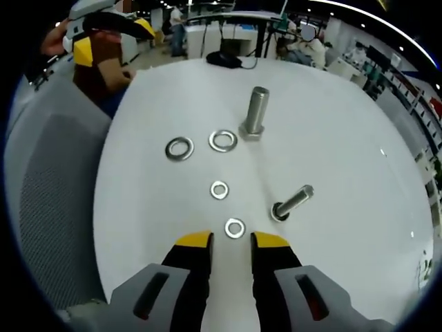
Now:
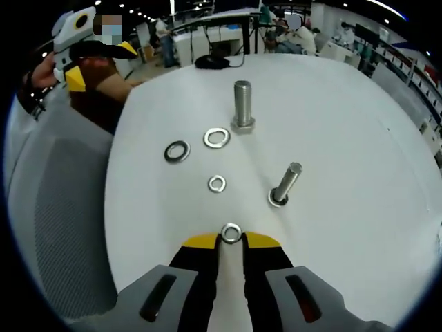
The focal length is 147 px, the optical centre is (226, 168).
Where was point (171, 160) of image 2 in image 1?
[172, 157]
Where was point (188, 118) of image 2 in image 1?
[195, 114]
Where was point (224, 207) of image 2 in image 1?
[224, 215]
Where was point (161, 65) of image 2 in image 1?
[168, 53]
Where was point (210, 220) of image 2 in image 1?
[209, 227]
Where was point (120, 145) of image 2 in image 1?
[118, 131]
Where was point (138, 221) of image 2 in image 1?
[131, 218]
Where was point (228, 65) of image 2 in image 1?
[240, 65]
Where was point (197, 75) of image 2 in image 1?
[208, 70]
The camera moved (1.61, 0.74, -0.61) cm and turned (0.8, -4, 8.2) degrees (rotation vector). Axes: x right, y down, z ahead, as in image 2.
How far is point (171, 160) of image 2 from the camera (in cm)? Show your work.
In image 1: (172, 157)
Lens distortion: small
With the camera's turn undone = (172, 157) rotated by (-0.8, 4, -8.2) degrees = (183, 166)
Shift in x = 183 − 171 = 12 px
Pixels from centre = 183 − 226 = -43 px
Depth = (focal length × move right − pixels from centre × move ahead) / shift = (147 × 1.61 − (-43) × (-0.61)) / 12 = (236.67 − 26.23) / 12 = 210.44 / 12 = 17.5 cm
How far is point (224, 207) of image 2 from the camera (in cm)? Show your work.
In image 1: (224, 215)
Lens distortion: small
With the camera's turn undone = (224, 215) rotated by (-0.8, 4, -8.2) degrees = (241, 216)
Shift in x = 241 − 224 = 17 px
Pixels from centre = 241 − 226 = 15 px
Depth = (focal length × move right − pixels from centre × move ahead) / shift = (147 × 1.61 − 15 × (-0.61)) / 17 = (236.67 − (-9.15)) / 17 = 245.82 / 17 = 14.5 cm
